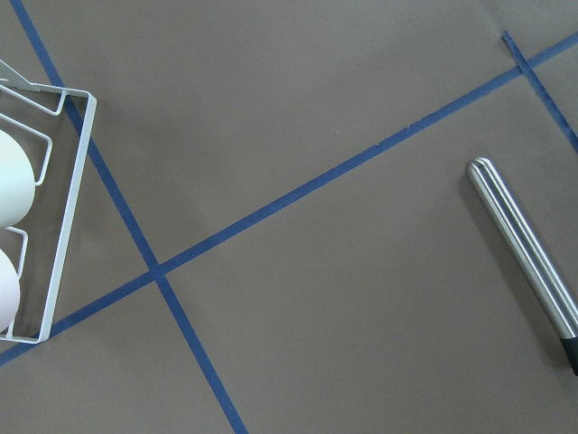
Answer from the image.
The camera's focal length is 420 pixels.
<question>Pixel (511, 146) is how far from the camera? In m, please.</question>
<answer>0.396</answer>
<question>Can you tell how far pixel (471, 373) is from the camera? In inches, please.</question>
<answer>14.6</answer>
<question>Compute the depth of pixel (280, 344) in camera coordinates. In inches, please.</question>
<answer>14.6</answer>
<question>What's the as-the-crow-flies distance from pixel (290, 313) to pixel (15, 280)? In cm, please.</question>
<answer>21.3</answer>
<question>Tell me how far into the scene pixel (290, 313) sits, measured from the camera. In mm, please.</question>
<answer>375</answer>
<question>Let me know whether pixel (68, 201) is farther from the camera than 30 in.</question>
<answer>no</answer>
